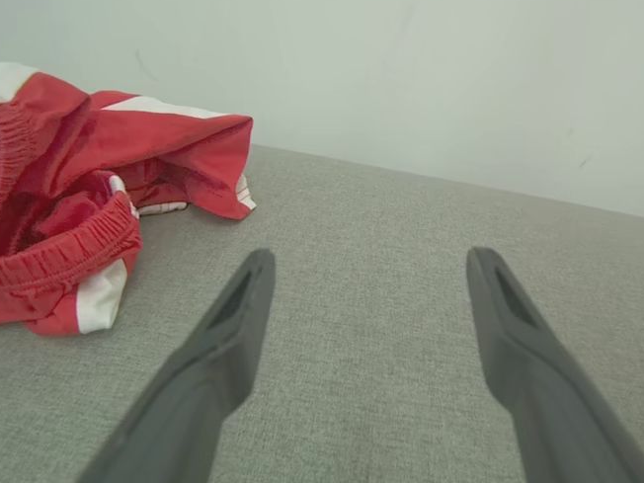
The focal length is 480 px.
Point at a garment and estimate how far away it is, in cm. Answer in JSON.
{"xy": [11, 174], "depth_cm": 20.6}
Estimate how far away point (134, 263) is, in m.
0.275
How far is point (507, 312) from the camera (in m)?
0.085
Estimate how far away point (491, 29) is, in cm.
54.9
